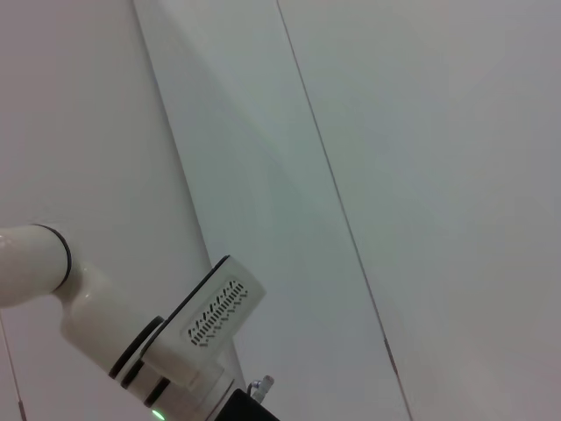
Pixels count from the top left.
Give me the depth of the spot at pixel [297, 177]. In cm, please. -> Somewhere near 81.7 centimeters.
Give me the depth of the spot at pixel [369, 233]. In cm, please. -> Somewhere near 72.3 centimeters.
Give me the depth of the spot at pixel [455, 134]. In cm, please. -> Somewhere near 60.6 centimeters.
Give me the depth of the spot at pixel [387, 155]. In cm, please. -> Somewhere near 68.3 centimeters.
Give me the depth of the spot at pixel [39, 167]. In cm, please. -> Somewhere near 91.5 centimeters.
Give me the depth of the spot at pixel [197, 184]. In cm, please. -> Somewhere near 101.5 centimeters.
